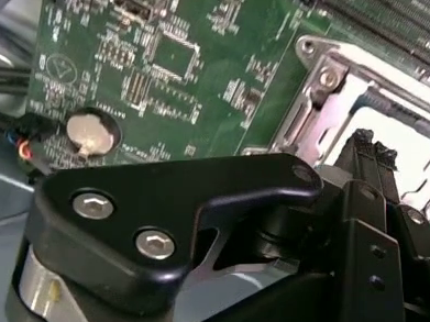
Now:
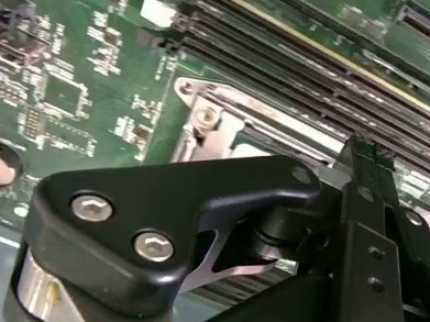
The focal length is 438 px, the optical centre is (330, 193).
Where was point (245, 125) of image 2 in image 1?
[368, 89]
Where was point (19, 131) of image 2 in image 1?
[121, 96]
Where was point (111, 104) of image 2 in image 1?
[224, 66]
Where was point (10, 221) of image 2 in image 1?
hidden
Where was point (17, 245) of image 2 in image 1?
hidden
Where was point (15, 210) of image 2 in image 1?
hidden
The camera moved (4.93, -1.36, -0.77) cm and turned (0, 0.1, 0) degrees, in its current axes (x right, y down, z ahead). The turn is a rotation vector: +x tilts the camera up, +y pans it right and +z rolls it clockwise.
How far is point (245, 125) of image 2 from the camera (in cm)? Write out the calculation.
Same point in image 1: (368, 89)
Lens distortion: small
With the camera's turn undone = (368, 89) rotated by (0, -0.1, 0) degrees = (367, 89)
Disparity in x = 367 - 245 = 122 px
Pixels from centre = 367 - 330 = 37 px
Depth = (focal length * move right - pixels from centre * move ahead) / disparity = (438 * 4.93 - 37 * (-0.77)) / 122 = (2159.34 - (-28.49)) / 122 = 2187.83 / 122 = 17.9 cm
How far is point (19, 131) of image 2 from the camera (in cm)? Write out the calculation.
Same point in image 1: (121, 96)
Lens distortion: too large to triangulate
Depth: about 19.2 cm
